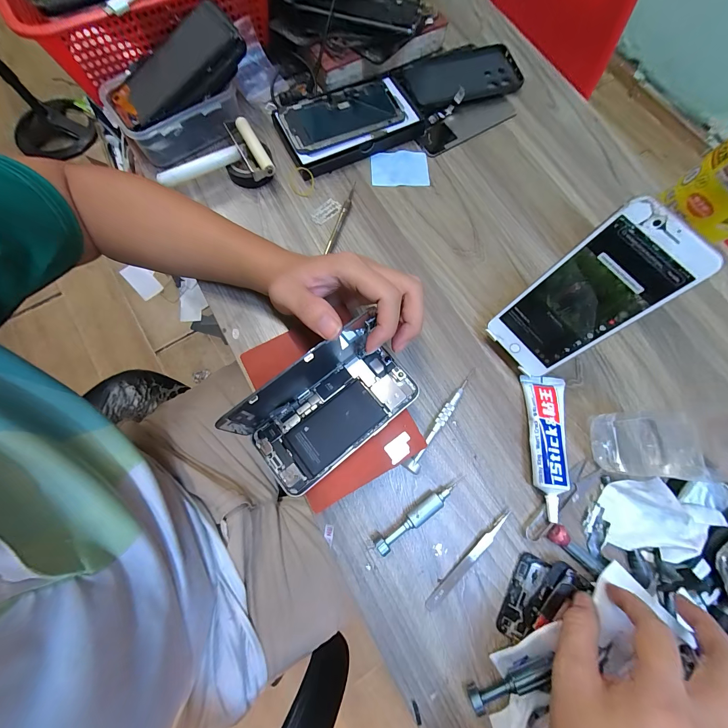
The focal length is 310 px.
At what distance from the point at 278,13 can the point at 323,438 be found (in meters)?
0.559

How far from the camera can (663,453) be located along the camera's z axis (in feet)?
0.976

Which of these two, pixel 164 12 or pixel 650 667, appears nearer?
pixel 650 667

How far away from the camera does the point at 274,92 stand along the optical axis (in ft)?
1.396

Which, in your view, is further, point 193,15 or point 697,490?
point 193,15

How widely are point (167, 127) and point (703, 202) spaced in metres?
0.525

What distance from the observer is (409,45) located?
1.338ft

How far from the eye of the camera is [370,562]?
287 millimetres

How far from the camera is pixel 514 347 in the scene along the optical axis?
31.7 centimetres

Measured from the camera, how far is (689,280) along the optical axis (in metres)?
0.220

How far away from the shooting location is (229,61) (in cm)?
34.7

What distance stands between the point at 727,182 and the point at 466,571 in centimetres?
37.1

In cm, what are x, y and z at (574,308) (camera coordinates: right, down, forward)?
(18.4, -4.9, 27.1)

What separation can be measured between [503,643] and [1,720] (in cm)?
33.2

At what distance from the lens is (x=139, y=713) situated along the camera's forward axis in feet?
0.669

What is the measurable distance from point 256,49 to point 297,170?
206 mm

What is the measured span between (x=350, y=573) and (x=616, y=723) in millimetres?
193

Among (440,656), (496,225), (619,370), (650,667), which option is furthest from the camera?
(496,225)

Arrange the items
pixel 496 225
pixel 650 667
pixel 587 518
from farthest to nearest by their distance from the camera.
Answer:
pixel 496 225
pixel 587 518
pixel 650 667

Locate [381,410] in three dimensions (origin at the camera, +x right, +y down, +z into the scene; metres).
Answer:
(0.016, 0.042, 0.279)

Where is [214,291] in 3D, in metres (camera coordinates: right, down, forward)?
(-0.171, -0.083, 0.354)

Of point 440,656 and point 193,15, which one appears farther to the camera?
point 193,15

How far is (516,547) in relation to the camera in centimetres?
29.5
